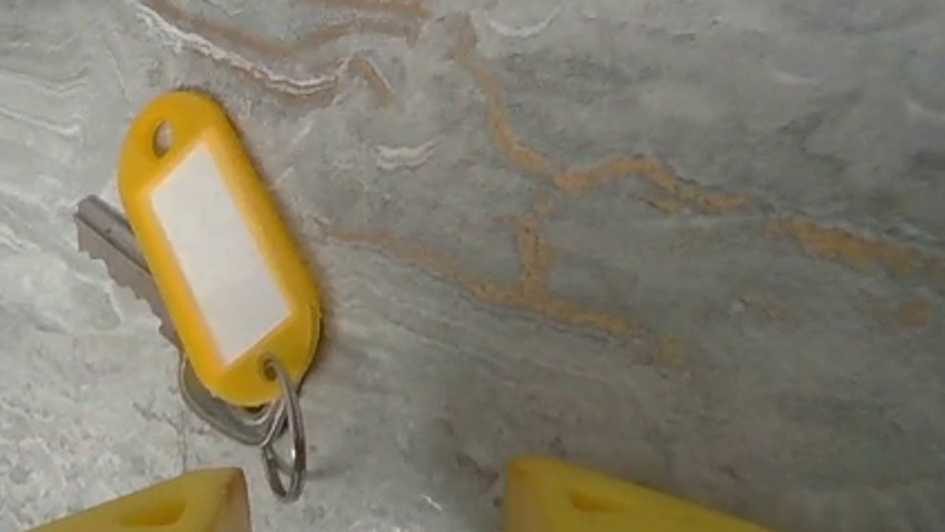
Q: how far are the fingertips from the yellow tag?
around 4.2 cm
